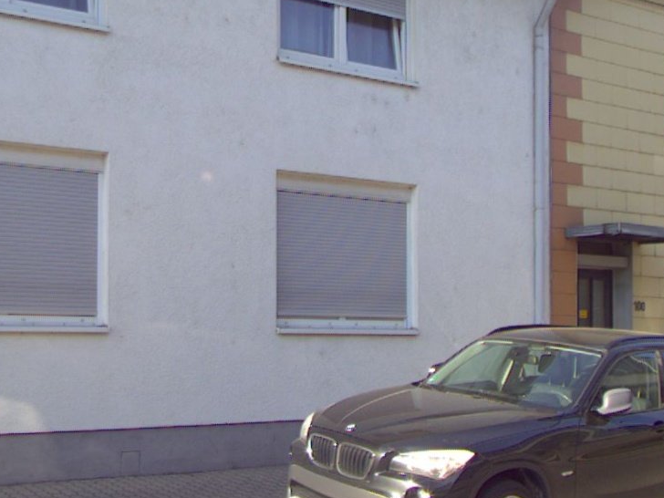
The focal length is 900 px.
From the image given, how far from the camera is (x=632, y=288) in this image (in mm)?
13116

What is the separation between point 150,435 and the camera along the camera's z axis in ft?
27.6

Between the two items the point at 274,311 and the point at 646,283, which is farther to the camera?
the point at 646,283

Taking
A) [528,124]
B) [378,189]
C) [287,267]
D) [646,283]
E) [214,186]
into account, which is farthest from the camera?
[646,283]

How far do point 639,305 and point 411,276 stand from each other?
4162mm

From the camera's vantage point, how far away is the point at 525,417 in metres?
6.53

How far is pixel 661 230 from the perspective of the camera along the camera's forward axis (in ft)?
44.6

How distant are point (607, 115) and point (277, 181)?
214 inches

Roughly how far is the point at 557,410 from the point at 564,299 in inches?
172

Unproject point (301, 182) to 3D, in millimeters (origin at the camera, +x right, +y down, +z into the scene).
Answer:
(-365, -681, 9808)

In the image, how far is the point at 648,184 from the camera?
13457mm

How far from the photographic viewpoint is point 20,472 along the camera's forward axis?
7.56 m

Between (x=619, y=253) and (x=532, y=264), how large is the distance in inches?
76.9

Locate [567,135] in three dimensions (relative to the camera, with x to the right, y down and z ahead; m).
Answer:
(2.95, -1.38, 12.44)

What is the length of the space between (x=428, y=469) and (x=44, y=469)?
12.0ft

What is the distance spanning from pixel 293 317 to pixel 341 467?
3.56 m

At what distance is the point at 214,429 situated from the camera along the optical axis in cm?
888

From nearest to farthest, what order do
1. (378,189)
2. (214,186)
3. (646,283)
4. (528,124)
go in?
(214,186)
(378,189)
(528,124)
(646,283)

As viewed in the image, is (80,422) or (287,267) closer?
(80,422)

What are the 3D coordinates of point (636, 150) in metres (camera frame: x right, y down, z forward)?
(4.05, -1.27, 13.34)

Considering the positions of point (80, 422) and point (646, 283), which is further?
point (646, 283)

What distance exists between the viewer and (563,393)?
888cm

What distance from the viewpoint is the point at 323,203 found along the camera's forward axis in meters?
10.0
